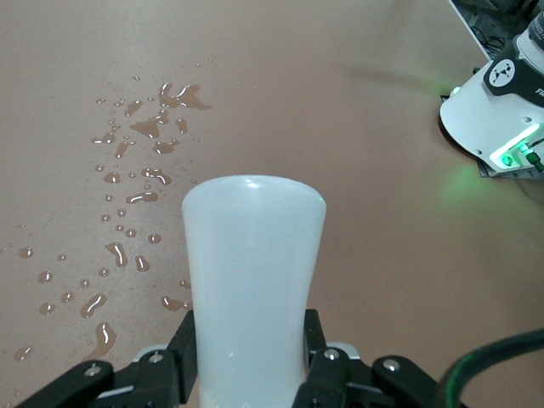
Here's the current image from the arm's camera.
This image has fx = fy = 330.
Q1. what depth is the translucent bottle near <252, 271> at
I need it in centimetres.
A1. 12.0cm

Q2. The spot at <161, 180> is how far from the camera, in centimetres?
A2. 37.8cm

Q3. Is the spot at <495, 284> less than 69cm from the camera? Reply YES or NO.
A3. YES

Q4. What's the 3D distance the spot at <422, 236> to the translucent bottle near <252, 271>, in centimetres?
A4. 37.7cm

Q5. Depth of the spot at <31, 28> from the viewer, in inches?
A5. 17.3in

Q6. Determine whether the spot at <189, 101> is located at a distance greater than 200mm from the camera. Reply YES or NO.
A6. YES

